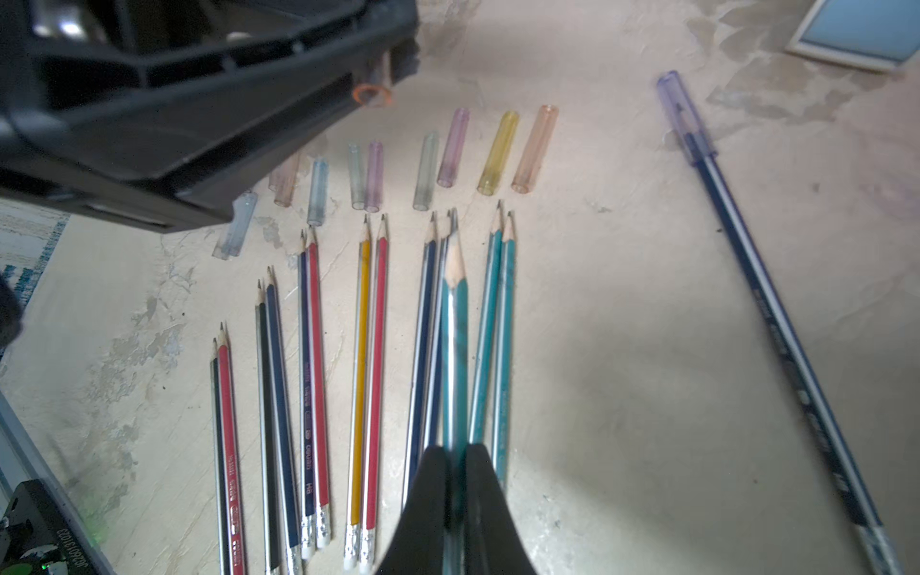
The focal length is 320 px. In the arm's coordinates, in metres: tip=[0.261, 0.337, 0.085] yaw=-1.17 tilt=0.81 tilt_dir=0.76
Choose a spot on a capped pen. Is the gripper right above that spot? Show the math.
Capped pen: at (760, 274)
Where the gripper would land: (505, 437)
Offset right in the image ≈ 0.111 m
Offset up in the image ≈ 0.066 m
Image right, in the arm's axes = (cos(yaw), sin(yaw)) = (cos(-1.17), sin(-1.17)) = (0.390, -0.921)
Image up, in the arm's axes = (-sin(yaw), cos(yaw)) = (0.921, 0.390)
Move = offset right · image right + offset up · image up = 0.111 · (0.390, -0.921) + 0.066 · (0.921, 0.390) = (0.104, -0.076) m
New position = tip + move = (0.261, 0.337) + (0.104, -0.076) = (0.365, 0.261) m
Distance to move = √(0.104² + (-0.076)²) = 0.129 m
Lined up (within 0.02 m)? 0.129 ≥ 0.02, so no
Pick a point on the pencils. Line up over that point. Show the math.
Pencils: at (362, 349)
Where the gripper would land: (505, 437)
Offset right in the image ≈ -0.085 m
Offset up in the image ≈ 0.041 m
Image right, in the arm's axes = (cos(yaw), sin(yaw)) = (cos(-1.17), sin(-1.17)) = (0.390, -0.921)
Image up, in the arm's axes = (-sin(yaw), cos(yaw)) = (0.921, 0.390)
Move = offset right · image right + offset up · image up = -0.085 · (0.390, -0.921) + 0.041 · (0.921, 0.390) = (0.005, 0.094) m
New position = tip + move = (0.261, 0.337) + (0.005, 0.094) = (0.266, 0.431) m
Distance to move = √(0.005² + 0.094²) = 0.094 m
Lined up before moving (within 0.02 m)? 0.094 ≥ 0.02, so no
